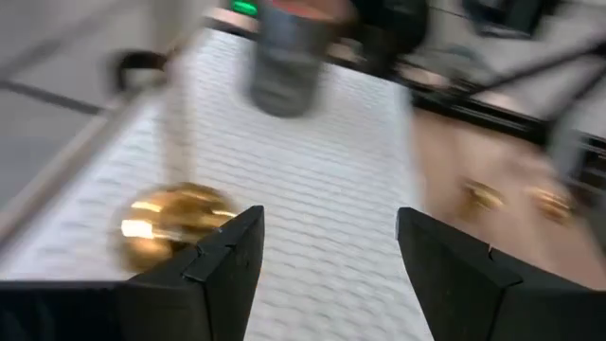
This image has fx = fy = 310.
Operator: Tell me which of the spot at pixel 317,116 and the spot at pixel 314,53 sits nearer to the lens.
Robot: the spot at pixel 314,53
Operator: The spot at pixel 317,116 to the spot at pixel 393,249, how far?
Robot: 14.6cm
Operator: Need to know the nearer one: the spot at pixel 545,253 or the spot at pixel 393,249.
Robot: the spot at pixel 393,249
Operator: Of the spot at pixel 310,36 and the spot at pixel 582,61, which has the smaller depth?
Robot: the spot at pixel 310,36
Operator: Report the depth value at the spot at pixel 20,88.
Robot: 158.6cm
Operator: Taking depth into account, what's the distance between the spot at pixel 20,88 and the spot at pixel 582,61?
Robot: 226.0cm
